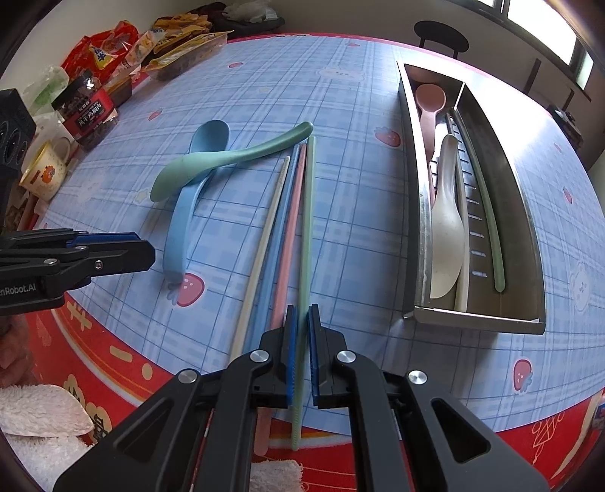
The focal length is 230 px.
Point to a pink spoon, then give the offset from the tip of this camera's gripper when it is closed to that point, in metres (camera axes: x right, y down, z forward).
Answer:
(429, 102), offset (0.141, -0.201, 0.059)

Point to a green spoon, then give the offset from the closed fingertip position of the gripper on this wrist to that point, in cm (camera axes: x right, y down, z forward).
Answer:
[227, 159], offset (-5.9, -10.9, 3.8)

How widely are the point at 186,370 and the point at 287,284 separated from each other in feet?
0.269

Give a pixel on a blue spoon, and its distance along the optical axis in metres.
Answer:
(182, 223), 0.142 metres

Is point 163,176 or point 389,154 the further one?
point 389,154

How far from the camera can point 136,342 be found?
130mm

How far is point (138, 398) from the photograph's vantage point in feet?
0.370

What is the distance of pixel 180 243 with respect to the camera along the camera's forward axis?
13.8cm

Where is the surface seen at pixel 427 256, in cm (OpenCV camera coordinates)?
(5.8, 0.2, 9.7)

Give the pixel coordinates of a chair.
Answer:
(441,38)

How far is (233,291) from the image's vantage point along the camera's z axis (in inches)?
5.52

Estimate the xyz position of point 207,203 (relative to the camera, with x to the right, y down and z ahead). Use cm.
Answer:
(-7.4, -3.8, 17.0)

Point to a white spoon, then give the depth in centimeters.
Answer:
[446, 227], 12.7 centimeters

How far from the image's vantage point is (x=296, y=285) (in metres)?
0.139

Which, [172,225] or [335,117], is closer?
[172,225]

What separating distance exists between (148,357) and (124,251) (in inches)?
3.07

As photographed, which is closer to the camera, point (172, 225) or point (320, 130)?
point (172, 225)

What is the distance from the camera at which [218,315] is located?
5.32 inches

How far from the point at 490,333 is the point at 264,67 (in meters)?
0.414

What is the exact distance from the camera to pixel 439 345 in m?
0.115

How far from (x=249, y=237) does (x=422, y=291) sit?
11.2 cm

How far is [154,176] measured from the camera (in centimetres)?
19.3

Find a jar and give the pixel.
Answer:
(89, 110)
